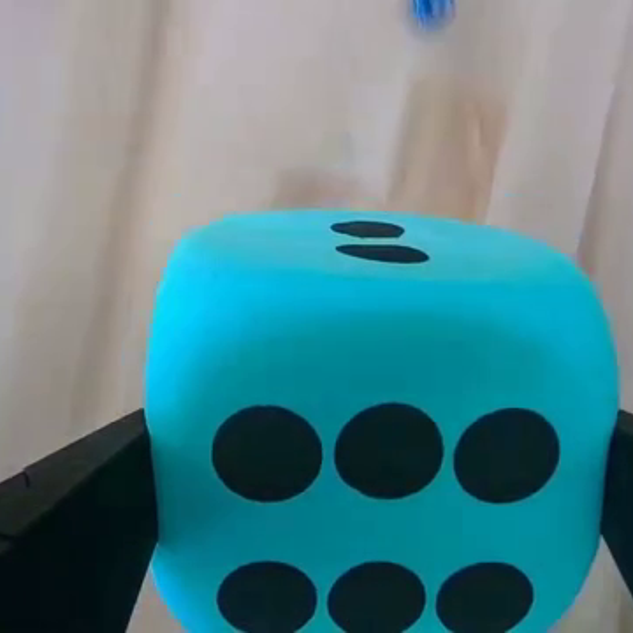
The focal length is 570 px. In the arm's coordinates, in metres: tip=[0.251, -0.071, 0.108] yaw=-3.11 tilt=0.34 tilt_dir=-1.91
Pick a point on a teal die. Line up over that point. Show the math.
Teal die: at (382, 375)
Spot straight below the gripper: (379, 421)
Error right in the picture ≈ -0.005 m
Error up in the picture ≈ 0.012 m
Picture right, in the arm's axes = (cos(yaw), sin(yaw)) = (cos(-3.11), sin(-3.11)) = (-1.000, -0.032)
Picture up, in the arm's axes = (-sin(yaw), cos(yaw)) = (0.032, -1.000)
Move = error right · picture right + error up · picture up = -0.005 · (-1.000, -0.032) + 0.012 · (0.032, -1.000) = (0.005, -0.012) m
New position = tip + move = (0.251, -0.071) + (0.005, -0.012) = (0.256, -0.083) m
Length of the move = √(0.005² + (-0.012)²) = 0.013 m
Already lined up (within 0.02 m)? 0.013 < 0.02, so yes
